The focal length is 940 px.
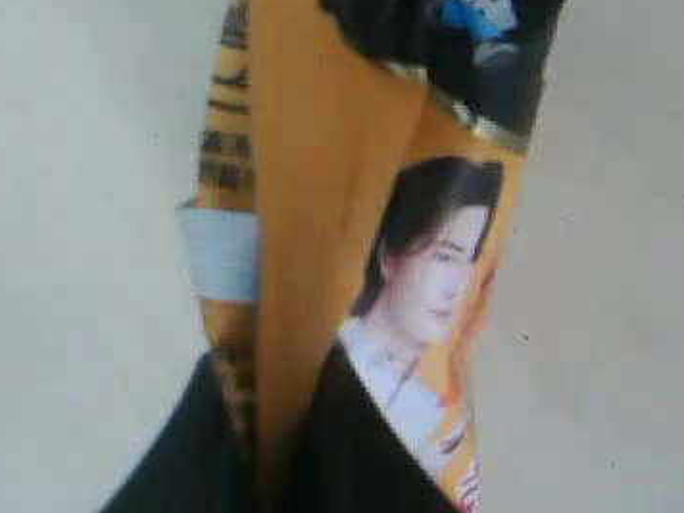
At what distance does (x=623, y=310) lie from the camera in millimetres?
242

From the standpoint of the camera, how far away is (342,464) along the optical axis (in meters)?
0.09

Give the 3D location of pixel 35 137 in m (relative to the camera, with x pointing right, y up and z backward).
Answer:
(-0.111, 0.043, -0.334)

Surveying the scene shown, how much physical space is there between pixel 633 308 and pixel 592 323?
0.01 meters

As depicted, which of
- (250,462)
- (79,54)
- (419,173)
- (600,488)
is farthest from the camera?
(79,54)

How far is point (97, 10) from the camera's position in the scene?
31.5 centimetres

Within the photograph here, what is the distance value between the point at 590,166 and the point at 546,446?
0.07 m

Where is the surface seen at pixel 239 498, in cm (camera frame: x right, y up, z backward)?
(-0.9, -2.1, -8.5)

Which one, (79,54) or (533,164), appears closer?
(533,164)

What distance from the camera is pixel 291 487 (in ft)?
0.32

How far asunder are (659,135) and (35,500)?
0.821 feet

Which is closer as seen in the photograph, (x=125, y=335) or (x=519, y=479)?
(x=519, y=479)

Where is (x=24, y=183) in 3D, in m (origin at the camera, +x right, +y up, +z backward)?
(-0.116, 0.026, -0.339)

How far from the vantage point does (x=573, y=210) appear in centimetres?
24.6

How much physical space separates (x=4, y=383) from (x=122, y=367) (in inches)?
2.36

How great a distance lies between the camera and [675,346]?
0.24 metres

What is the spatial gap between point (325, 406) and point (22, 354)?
0.27m

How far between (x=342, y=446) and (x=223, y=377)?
15 millimetres

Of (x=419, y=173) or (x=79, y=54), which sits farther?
(x=79, y=54)

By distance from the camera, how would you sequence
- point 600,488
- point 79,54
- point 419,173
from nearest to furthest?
point 419,173 < point 600,488 < point 79,54

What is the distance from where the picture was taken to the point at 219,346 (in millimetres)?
97

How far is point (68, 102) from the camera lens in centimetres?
32.5

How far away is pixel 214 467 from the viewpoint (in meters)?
0.09
